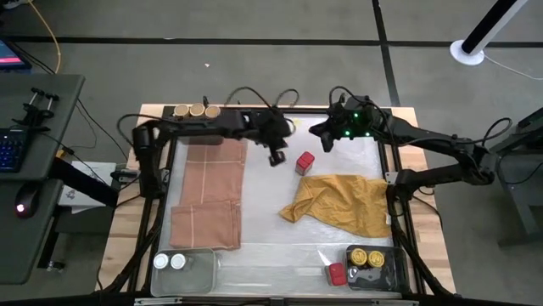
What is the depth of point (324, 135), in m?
0.784
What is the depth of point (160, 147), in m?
0.702
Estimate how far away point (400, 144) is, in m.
0.742
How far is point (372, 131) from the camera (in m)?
0.739
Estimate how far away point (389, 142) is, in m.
0.743
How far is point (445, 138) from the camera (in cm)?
68.7
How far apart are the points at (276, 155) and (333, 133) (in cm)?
19.2
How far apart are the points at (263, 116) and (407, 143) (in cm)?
40.3
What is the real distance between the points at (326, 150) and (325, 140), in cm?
3.4
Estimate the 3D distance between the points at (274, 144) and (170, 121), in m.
0.343
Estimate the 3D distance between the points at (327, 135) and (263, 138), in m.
0.197
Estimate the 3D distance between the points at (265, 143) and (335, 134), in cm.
22.2
